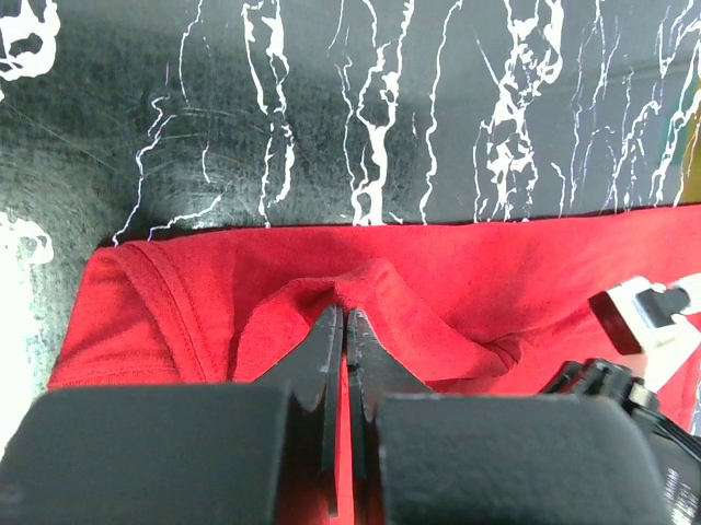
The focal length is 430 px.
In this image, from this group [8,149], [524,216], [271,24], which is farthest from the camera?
[524,216]

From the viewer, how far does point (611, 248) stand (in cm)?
34.9

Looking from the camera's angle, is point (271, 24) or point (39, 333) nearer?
point (39, 333)

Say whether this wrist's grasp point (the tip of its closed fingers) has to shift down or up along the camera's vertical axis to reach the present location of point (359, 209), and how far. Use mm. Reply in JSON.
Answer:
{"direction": "up", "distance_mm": 50}

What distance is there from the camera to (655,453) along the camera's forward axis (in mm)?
213

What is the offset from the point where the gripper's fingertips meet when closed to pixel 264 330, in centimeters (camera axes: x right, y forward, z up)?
(-3.9, 4.9, -1.1)

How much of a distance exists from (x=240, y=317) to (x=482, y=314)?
0.546ft

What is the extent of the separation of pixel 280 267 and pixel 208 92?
0.084m

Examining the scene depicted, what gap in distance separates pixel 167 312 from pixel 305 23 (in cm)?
14.4

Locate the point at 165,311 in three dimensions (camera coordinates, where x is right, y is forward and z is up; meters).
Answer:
(-0.078, 0.179, -0.019)

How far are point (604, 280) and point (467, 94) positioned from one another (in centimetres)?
20.6

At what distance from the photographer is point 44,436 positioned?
3.2cm

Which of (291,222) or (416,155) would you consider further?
(416,155)

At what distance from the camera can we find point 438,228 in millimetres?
256

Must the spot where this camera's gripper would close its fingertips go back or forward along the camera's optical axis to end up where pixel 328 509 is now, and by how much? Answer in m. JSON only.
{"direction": "back", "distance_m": 0.074}

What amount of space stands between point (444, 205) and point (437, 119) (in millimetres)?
50

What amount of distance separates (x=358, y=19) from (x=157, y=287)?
0.522ft

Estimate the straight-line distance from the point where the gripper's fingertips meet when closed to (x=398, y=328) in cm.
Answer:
9.3

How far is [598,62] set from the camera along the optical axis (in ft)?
1.022

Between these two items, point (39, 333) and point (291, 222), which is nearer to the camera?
point (39, 333)

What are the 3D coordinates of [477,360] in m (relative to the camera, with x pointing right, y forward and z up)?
(0.081, 0.278, -0.061)

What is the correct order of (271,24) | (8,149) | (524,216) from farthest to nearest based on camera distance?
(524,216)
(271,24)
(8,149)

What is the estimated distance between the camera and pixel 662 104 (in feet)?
1.202

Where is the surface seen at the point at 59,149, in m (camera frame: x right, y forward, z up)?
(-0.109, 0.158, 0.044)

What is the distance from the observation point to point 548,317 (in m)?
0.324

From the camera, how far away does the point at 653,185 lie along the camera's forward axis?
38.5cm

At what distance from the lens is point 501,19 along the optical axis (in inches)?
10.07
